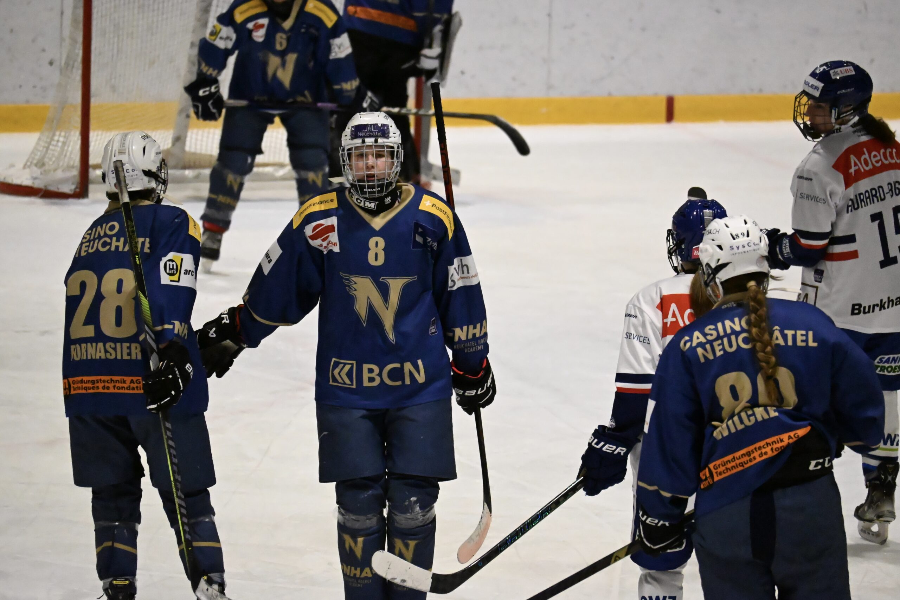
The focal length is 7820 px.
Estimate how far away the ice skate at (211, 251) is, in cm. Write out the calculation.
Opposite edges: (212, 231), (206, 273)
Real span ~ 21.3 cm
Apparent span = sqrt((212 - 206)**2 + (273 - 231)**2) = 42 px
Distance = focal length * real span / apparent span = 7820 * 21.3 / 42 = 3965.9 cm
